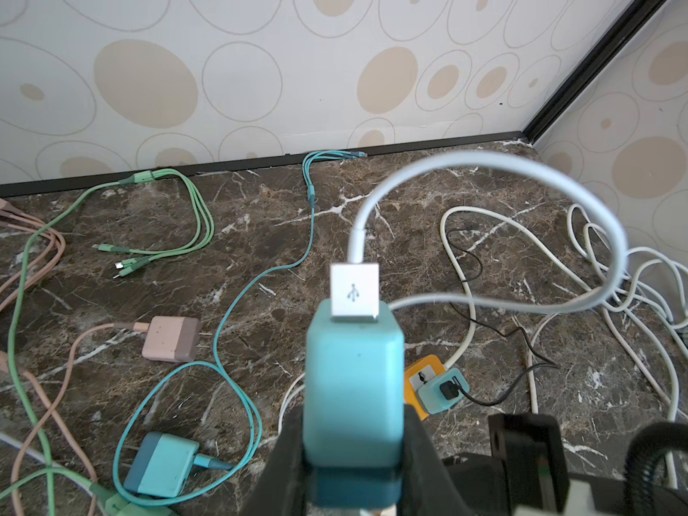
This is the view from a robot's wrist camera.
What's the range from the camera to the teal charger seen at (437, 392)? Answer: Somewhere near 29.0cm.
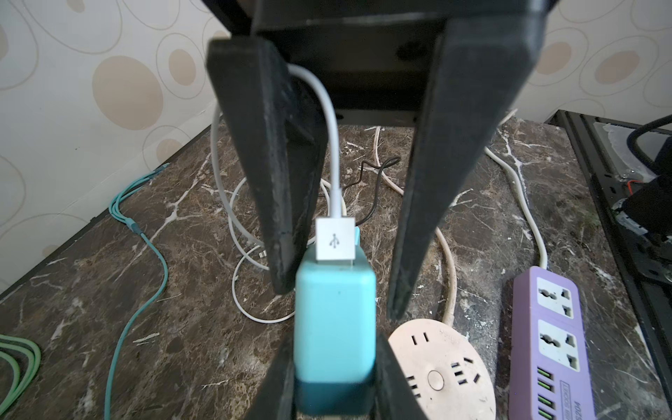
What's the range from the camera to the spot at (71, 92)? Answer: Somewhere near 32.2cm.
